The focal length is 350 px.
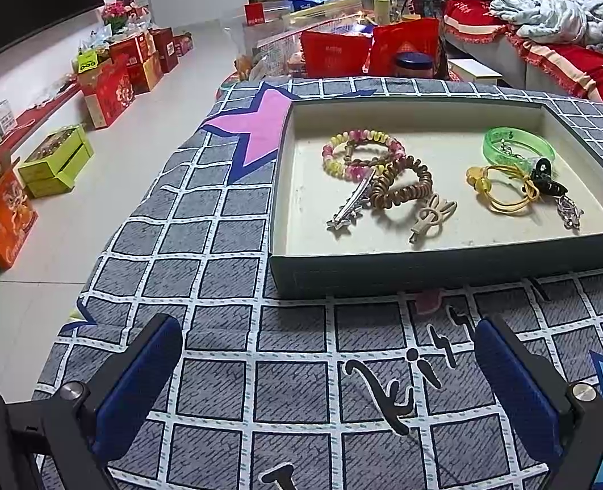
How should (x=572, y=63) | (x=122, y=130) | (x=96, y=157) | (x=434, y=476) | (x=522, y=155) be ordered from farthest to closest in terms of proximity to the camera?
(x=122, y=130) → (x=96, y=157) → (x=572, y=63) → (x=522, y=155) → (x=434, y=476)

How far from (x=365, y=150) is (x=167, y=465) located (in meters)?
0.292

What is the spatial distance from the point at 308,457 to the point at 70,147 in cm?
179.7

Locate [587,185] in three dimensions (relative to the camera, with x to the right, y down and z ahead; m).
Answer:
(0.272, -0.051, 0.249)

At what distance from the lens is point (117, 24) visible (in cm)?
214.2

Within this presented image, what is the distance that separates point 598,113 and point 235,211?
53.4cm

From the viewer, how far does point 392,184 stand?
271 mm

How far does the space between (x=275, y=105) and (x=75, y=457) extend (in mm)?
426

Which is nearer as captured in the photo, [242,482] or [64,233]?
[242,482]

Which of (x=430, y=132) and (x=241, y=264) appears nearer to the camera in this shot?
(x=241, y=264)

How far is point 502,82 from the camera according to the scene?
4.919 ft

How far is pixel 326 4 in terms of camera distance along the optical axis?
88.5 centimetres

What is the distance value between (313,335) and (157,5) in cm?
498.6

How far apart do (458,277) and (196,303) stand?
0.162 meters

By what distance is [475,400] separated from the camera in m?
0.151

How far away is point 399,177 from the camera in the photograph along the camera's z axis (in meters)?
0.277

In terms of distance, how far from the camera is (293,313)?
20.3cm

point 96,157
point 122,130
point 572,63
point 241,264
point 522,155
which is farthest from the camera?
point 122,130

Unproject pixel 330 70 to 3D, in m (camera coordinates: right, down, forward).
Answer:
(0.061, -0.391, 0.719)

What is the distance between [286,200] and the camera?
263mm

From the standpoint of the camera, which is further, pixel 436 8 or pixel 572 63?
pixel 436 8

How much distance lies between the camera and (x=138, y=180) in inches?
54.10

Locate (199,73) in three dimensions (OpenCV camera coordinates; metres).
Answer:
(-0.790, -1.268, 2.335)
